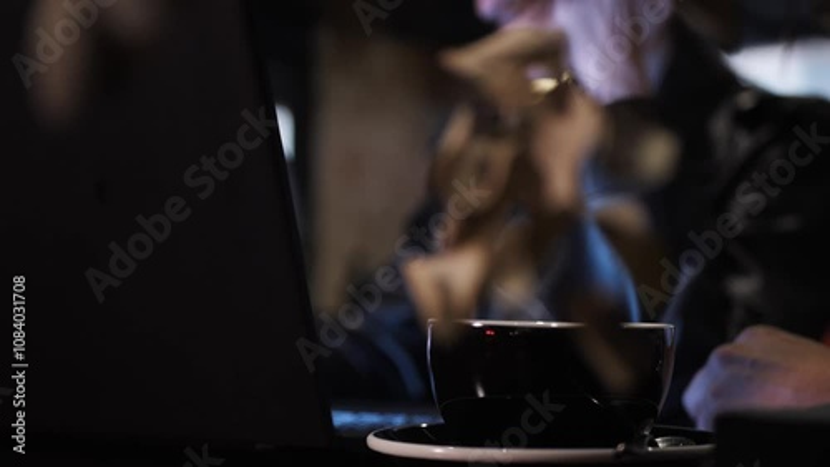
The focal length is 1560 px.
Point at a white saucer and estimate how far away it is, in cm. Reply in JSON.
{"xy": [463, 454], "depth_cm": 62.6}
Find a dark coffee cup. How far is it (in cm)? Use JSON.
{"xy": [548, 381], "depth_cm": 69.0}
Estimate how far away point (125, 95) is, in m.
0.742
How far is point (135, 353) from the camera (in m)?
0.756
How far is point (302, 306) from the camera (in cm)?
72.6
